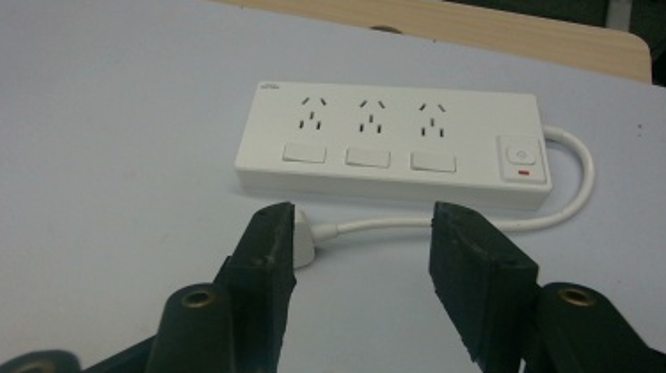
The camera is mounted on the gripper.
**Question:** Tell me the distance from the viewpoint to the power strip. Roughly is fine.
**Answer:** 11 inches

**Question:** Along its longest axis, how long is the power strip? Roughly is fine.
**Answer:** 8 inches

